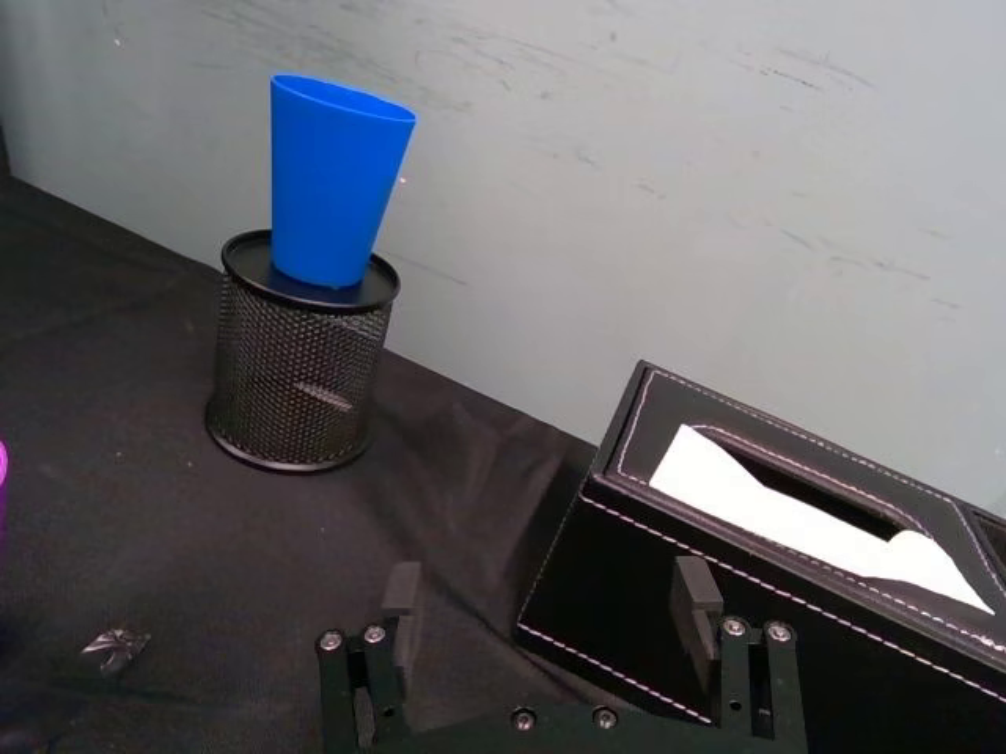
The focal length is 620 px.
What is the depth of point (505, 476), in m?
0.37
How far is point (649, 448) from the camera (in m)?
0.26
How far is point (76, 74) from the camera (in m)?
0.79
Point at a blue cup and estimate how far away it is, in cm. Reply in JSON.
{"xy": [340, 140], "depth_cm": 24.8}
